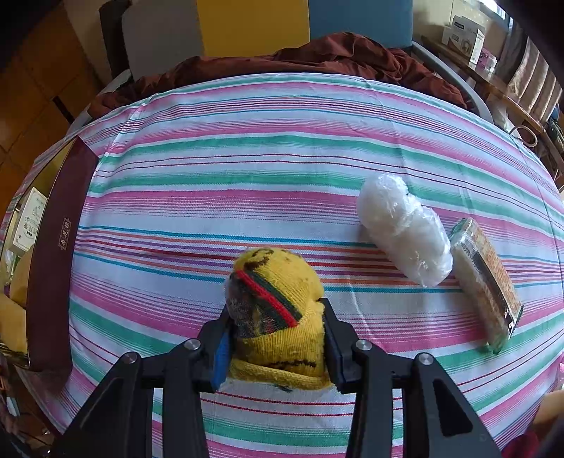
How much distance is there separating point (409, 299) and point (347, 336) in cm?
6.9

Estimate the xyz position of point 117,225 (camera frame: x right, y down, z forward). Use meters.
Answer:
(-0.145, -0.019, 0.158)

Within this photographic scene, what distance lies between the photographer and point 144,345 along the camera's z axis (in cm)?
11.8

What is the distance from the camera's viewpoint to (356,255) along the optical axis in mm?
135

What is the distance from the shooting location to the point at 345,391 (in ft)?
0.203

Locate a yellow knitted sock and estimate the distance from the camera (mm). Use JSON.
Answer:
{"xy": [282, 310], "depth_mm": 82}

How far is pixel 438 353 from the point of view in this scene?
10.2 centimetres

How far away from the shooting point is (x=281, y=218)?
0.489 feet

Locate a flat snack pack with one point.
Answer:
(486,278)

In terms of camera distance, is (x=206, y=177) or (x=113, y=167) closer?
(x=206, y=177)

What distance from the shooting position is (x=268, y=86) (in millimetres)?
221

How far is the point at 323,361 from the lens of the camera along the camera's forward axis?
8.2 centimetres

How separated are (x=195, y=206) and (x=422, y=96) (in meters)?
0.342

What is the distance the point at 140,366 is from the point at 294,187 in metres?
0.147

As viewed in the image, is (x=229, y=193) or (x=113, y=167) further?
(x=113, y=167)

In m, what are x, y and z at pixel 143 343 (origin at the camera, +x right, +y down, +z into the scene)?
(-0.093, 0.068, 0.119)

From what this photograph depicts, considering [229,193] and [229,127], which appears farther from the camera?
[229,127]

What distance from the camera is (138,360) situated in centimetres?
6.1

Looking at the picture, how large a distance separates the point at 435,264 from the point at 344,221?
6.9 cm
